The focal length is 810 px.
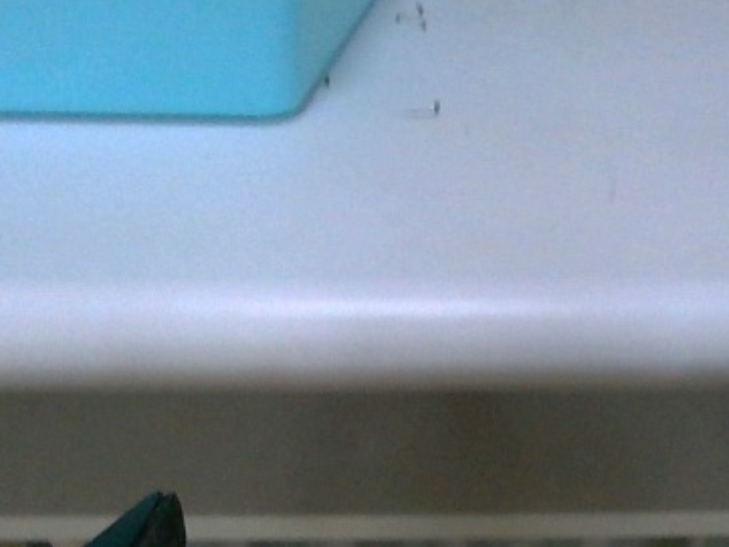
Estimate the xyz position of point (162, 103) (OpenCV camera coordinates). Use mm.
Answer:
(-77, -65, 321)

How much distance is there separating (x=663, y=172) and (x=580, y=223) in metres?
0.055

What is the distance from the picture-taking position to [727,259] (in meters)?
0.228

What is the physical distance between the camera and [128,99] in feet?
1.051

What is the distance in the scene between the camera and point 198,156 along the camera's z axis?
0.962 feet

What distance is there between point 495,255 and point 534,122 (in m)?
0.114

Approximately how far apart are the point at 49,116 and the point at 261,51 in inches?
3.46

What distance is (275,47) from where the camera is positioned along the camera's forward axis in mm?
312

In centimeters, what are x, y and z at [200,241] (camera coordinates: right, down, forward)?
(-4.8, -0.9, 24.1)

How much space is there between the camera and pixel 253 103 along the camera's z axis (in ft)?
1.054

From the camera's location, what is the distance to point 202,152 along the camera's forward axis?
11.67 inches

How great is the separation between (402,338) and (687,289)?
7.9cm

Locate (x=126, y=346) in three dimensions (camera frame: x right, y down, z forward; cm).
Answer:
(-6.2, 1.9, 21.3)

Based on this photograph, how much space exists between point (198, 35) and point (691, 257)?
0.633ft

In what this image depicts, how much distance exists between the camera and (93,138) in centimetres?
30.7

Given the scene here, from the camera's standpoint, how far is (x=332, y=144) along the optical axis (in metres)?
0.306

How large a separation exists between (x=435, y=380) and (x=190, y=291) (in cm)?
6.9

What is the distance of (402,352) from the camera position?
0.696 feet
